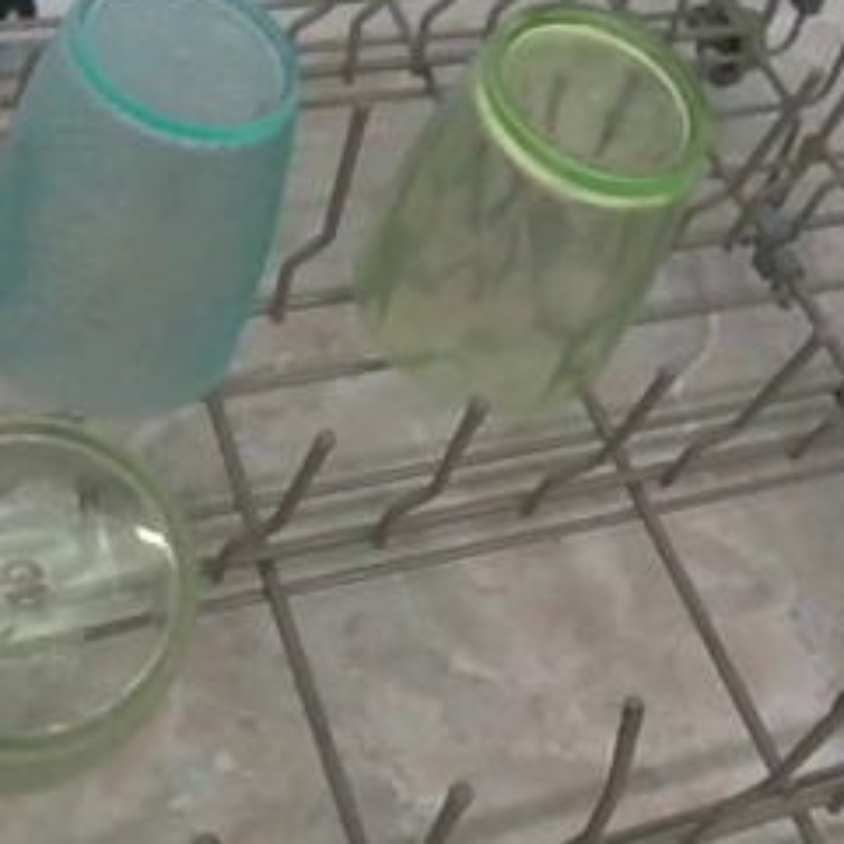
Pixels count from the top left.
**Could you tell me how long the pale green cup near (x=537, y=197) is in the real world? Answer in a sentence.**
From one end to the other, the pale green cup near (x=537, y=197) is roughly 11.3 centimeters.

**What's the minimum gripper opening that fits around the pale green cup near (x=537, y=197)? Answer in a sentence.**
The breadth of the pale green cup near (x=537, y=197) is about 7.2 centimeters.

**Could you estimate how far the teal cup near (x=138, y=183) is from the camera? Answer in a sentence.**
The teal cup near (x=138, y=183) has a depth from the camera of 30.4 centimeters.

